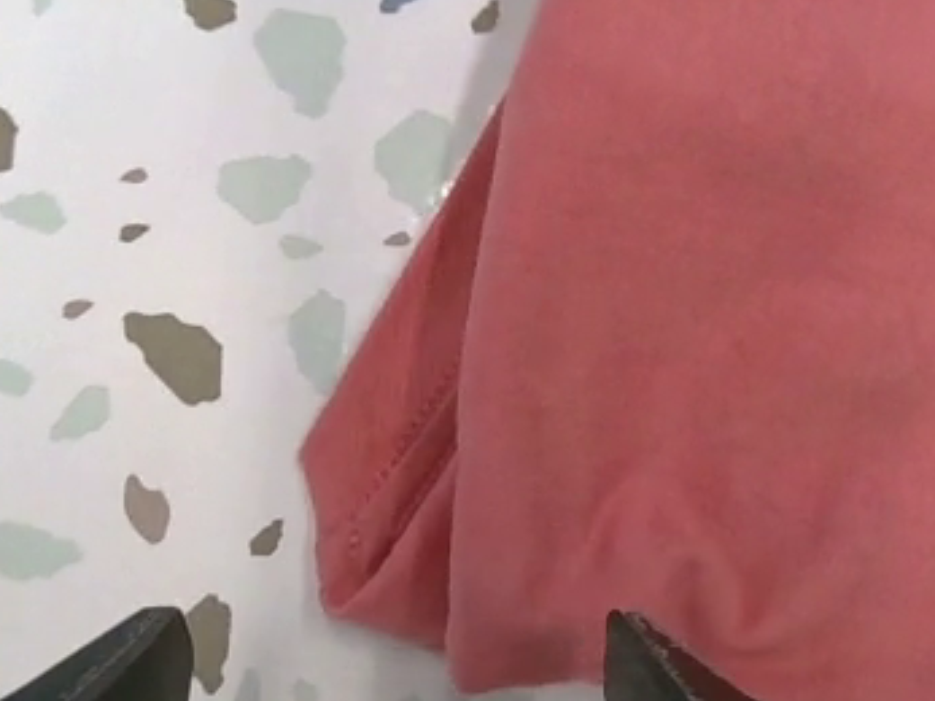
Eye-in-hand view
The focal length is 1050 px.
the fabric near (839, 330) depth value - 7.7 inches
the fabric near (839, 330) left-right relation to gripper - right
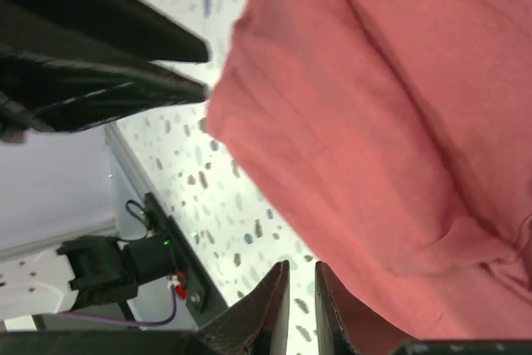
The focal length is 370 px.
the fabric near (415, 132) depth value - 7.1 inches
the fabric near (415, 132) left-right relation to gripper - right
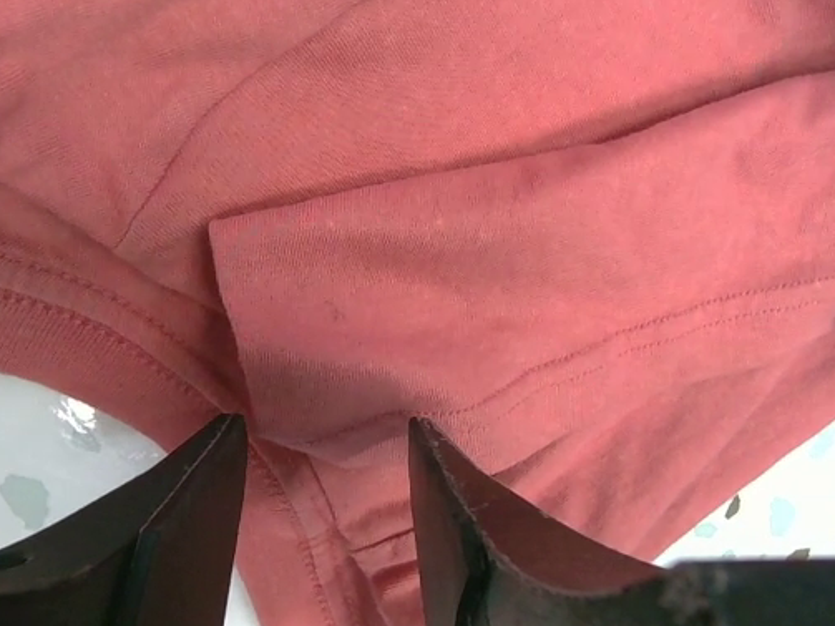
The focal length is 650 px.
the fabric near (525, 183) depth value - 6.0 inches
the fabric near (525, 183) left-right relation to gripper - right
